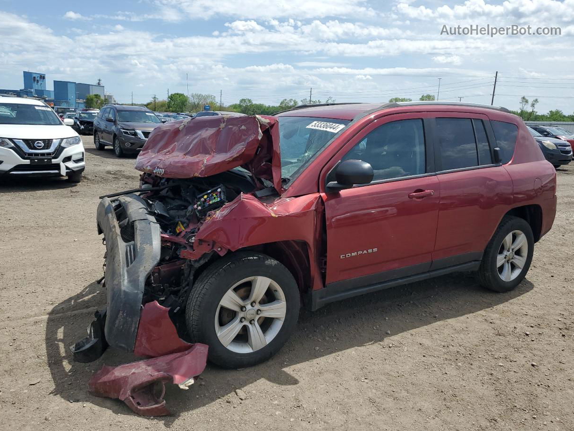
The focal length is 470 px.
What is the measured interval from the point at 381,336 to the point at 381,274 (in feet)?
1.74

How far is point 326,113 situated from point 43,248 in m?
4.01

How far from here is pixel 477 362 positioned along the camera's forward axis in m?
3.63

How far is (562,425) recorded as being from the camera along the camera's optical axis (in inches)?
115

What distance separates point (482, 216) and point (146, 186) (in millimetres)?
3276

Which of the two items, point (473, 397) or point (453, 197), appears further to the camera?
point (453, 197)

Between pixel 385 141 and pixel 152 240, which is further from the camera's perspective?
pixel 385 141

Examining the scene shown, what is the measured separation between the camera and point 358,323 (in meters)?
4.21

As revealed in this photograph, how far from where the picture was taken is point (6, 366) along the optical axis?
331 cm

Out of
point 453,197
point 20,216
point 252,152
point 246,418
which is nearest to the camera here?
point 246,418

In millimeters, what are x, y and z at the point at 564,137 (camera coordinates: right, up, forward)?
(14105, 3974, 23682)

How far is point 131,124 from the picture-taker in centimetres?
1609

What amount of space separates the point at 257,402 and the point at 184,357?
56 centimetres

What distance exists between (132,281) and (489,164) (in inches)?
139

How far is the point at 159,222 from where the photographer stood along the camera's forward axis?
3.92 meters

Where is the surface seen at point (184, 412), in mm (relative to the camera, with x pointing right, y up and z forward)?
(-634, -1222, 2898)

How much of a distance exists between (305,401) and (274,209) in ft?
4.29

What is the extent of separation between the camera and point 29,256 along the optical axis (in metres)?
5.56

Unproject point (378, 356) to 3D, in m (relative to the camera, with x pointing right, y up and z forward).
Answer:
(0.72, -1.11, 3.66)

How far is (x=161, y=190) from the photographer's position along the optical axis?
4493 mm

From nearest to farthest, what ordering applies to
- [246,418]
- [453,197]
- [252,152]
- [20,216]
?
[246,418], [252,152], [453,197], [20,216]

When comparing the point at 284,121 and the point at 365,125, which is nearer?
the point at 365,125

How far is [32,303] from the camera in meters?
4.33
